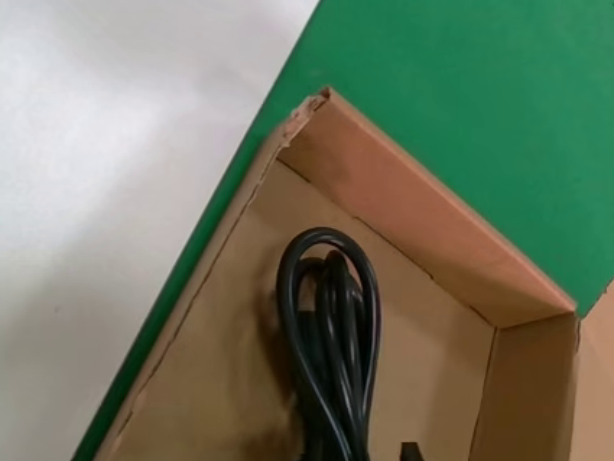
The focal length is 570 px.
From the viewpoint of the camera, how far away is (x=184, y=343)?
214mm

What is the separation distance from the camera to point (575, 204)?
1.346 feet

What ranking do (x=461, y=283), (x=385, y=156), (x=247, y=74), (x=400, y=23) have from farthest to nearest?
(x=400, y=23)
(x=461, y=283)
(x=247, y=74)
(x=385, y=156)

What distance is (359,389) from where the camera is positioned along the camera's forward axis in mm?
202

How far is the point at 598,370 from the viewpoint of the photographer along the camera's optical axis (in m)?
0.294

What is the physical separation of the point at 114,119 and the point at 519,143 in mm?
277

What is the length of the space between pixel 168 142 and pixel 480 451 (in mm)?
214

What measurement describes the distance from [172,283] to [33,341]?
0.170 ft

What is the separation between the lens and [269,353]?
0.769 ft

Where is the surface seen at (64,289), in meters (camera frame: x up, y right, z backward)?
(-0.020, -0.082, -0.195)

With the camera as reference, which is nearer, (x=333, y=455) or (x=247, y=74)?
(x=333, y=455)

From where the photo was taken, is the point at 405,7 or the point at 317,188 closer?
the point at 317,188

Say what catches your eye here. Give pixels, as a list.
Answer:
- cord [327,318]

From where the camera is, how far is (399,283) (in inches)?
11.39

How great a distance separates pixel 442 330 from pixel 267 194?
4.79 inches

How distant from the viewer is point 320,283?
218mm

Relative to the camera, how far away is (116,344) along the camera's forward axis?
199mm

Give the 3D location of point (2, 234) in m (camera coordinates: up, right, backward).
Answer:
(-0.002, -0.100, -0.189)
